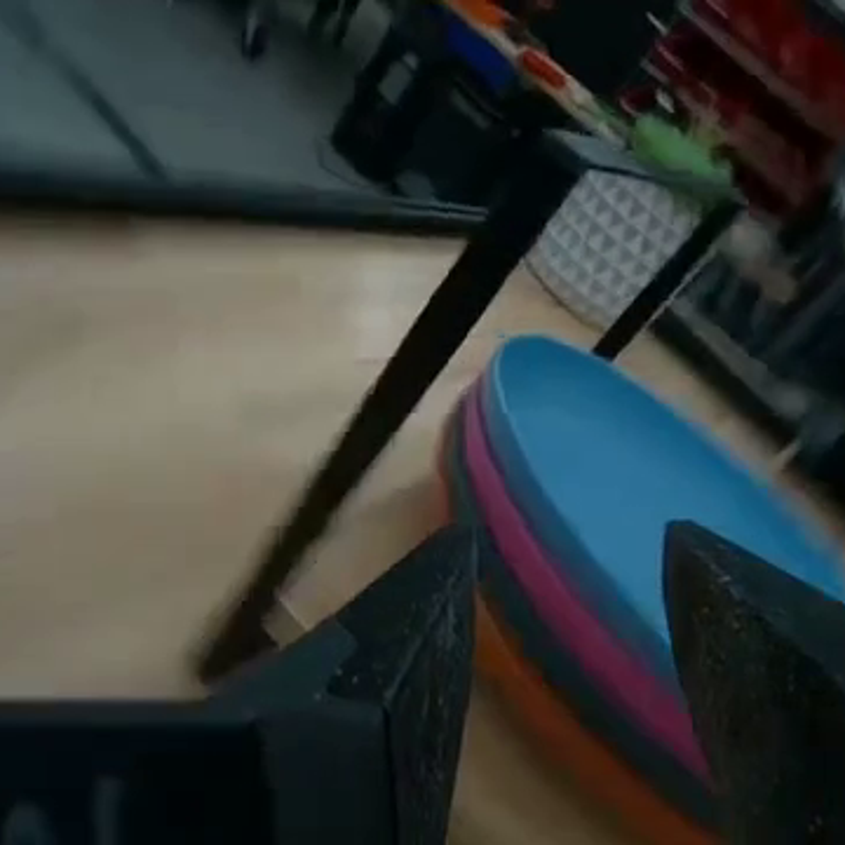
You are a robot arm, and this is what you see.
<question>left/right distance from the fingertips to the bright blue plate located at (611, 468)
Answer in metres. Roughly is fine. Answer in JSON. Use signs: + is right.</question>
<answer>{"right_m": 0.03}</answer>
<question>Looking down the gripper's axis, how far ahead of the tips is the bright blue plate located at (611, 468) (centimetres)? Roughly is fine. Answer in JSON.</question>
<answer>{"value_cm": 18}</answer>
